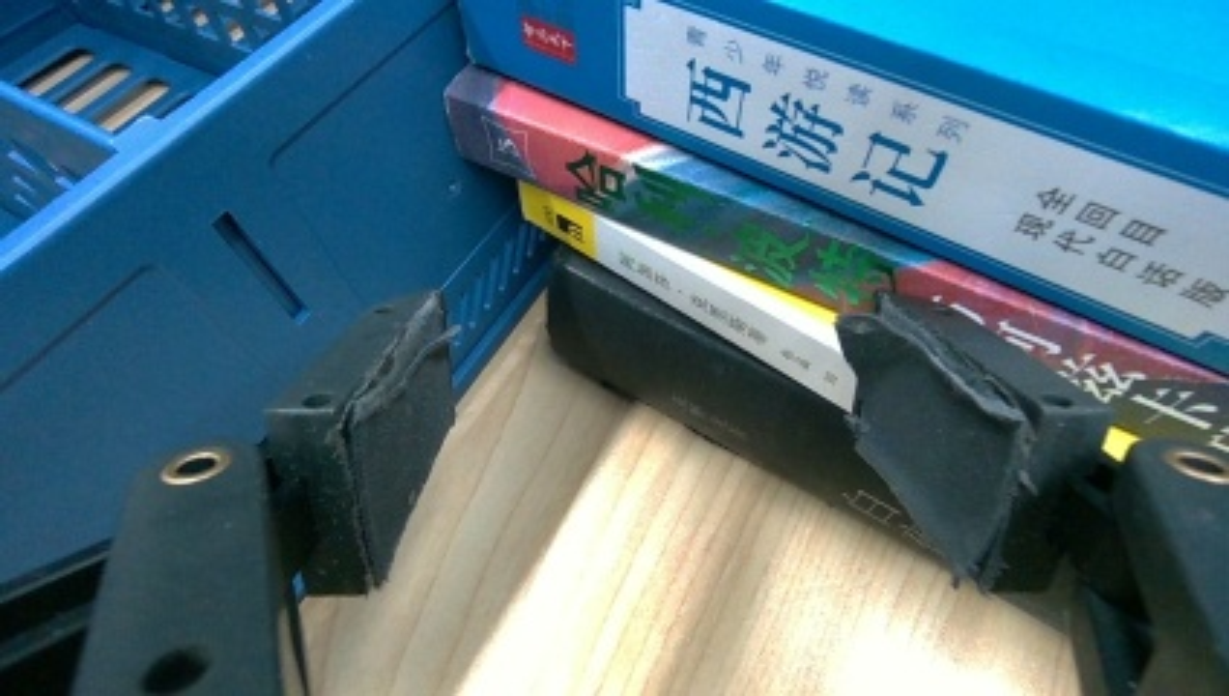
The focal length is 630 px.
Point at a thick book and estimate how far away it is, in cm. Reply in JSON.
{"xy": [543, 140], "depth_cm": 11.1}
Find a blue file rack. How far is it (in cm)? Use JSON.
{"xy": [242, 189], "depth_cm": 9.0}
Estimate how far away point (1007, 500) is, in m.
0.07
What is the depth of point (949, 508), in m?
0.08
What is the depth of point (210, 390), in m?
0.10
